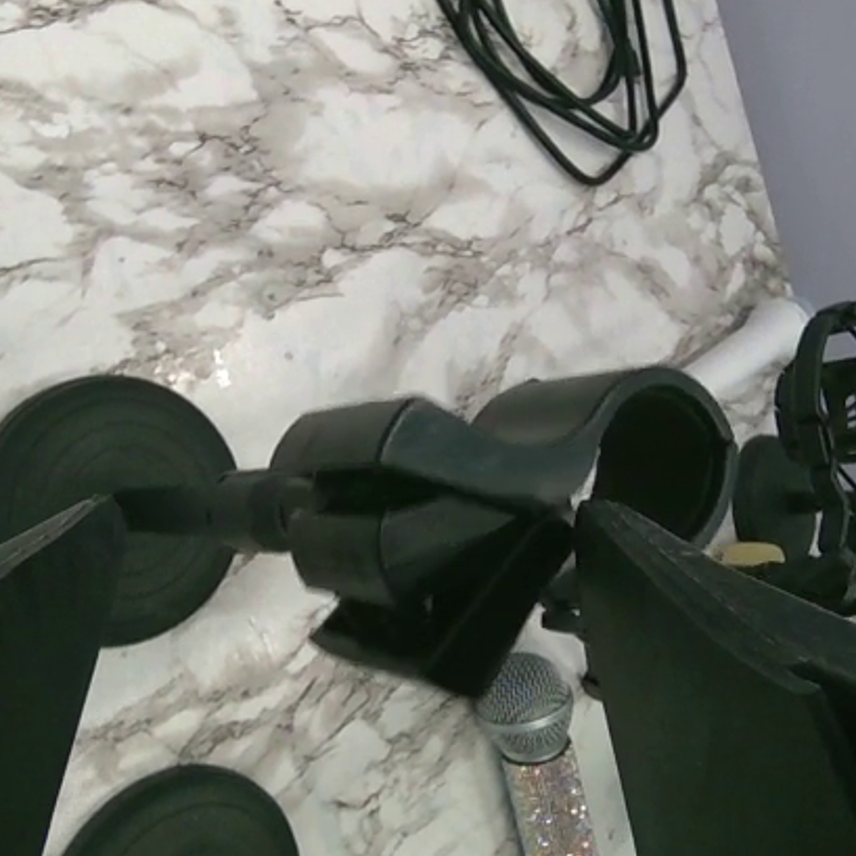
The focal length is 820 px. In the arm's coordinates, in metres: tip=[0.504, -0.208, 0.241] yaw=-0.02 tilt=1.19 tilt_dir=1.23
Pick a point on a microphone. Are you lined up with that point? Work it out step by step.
Microphone: pixel (524, 712)
Where the gripper would land if lowered straight down: (26, 557)
Offset right in the image: about 0.235 m
Offset up in the image: about -0.073 m
Image right, in the arm's axes = (cos(yaw), sin(yaw)) = (cos(-0.02), sin(-0.02)) = (1.000, -0.020)
Image up, in the arm's axes = (-sin(yaw), cos(yaw)) = (0.020, 1.000)
Move = offset right * image right + offset up * image up = 0.235 * (1.000, -0.020) + (-0.073) * (0.020, 1.000) = (0.234, -0.078) m
New position = tip + move = (0.504, -0.208) + (0.234, -0.078) = (0.738, -0.286) m
Distance to move = sqrt(0.234^2 + (-0.078)^2) = 0.247 m
Lined up (within 0.02 m)? 0.247 >= 0.02, so no
